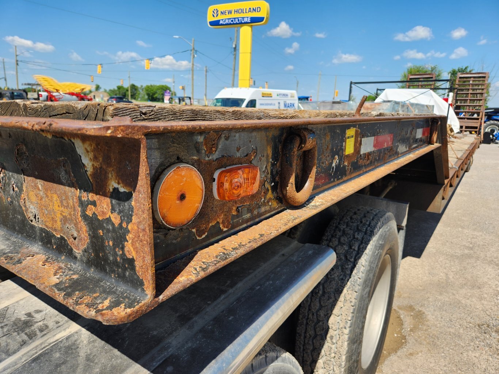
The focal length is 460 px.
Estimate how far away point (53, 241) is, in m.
1.18
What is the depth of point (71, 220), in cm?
112.4
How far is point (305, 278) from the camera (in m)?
1.39
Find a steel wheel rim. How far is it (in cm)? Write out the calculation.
Position in the image: (376, 313)
Edge pixels: (364, 368), (388, 255)
Apparent span = √((388 - 364)² + (368 - 255)²) = 116 px
Physical span ≈ 53.8 cm
Depth = focal length × physical span / apparent span = 460 × 53.8 / 116 = 213.3 cm
